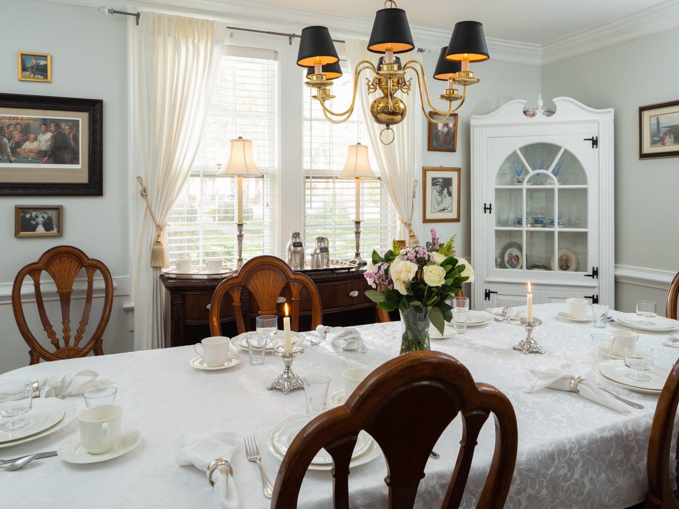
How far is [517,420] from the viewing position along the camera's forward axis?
125cm

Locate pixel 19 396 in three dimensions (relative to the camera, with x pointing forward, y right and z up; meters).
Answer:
(1.15, -0.74, -0.33)

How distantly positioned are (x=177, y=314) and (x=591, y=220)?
3057 millimetres

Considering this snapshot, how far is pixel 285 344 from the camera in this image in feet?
4.95

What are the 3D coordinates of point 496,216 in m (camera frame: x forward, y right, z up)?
(3.94, 1.28, 0.31)

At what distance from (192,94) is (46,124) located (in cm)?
87

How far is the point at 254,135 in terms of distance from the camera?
349 centimetres

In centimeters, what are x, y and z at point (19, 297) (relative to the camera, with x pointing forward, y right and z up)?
(256, -166, -22)

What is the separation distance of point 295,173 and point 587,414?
2703 mm

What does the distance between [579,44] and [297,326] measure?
3.36m

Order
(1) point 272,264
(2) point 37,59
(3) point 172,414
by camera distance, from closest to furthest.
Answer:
(3) point 172,414 → (1) point 272,264 → (2) point 37,59

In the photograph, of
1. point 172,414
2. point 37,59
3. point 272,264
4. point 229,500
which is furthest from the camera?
point 37,59

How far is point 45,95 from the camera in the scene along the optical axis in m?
2.93

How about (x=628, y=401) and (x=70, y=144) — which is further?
(x=70, y=144)

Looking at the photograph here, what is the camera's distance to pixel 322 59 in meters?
1.83

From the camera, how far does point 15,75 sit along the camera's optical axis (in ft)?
9.43

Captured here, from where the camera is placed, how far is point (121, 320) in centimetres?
317

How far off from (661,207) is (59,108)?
402 centimetres

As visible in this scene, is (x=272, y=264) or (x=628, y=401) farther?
(x=272, y=264)

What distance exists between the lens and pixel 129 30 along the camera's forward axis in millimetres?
3043

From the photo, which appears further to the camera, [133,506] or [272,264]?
[272,264]

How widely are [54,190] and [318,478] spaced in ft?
8.94

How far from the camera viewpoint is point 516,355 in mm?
1742
